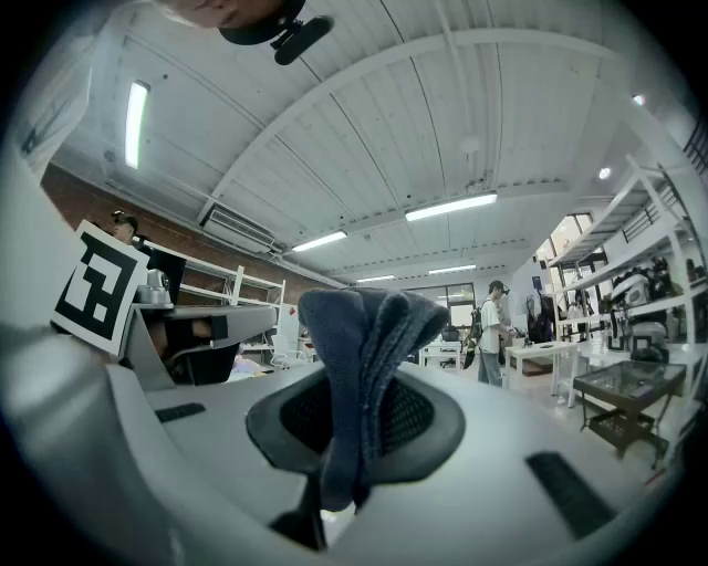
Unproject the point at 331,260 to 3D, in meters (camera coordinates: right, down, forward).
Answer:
(-0.772, -0.519, 4.597)

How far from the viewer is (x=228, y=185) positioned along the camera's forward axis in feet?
6.174

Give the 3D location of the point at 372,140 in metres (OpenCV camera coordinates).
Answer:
(0.138, -1.443, 1.446)

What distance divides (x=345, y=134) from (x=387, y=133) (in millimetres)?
426

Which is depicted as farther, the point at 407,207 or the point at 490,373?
the point at 407,207

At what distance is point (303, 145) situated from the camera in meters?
1.482

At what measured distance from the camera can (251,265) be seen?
3.393 m

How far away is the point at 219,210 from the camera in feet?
7.022

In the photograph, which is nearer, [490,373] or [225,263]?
[490,373]

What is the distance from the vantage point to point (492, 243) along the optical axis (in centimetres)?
323.1

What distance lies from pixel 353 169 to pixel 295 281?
11.303 ft

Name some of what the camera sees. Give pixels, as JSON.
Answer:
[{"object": "cloth", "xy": [361, 332]}]

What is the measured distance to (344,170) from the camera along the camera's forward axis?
1840 mm

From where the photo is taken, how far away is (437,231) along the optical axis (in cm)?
302.8

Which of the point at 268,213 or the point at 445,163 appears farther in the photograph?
the point at 268,213

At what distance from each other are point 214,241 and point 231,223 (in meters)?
0.767

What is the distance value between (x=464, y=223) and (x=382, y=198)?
1649mm

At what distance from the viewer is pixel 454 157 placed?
1.502m
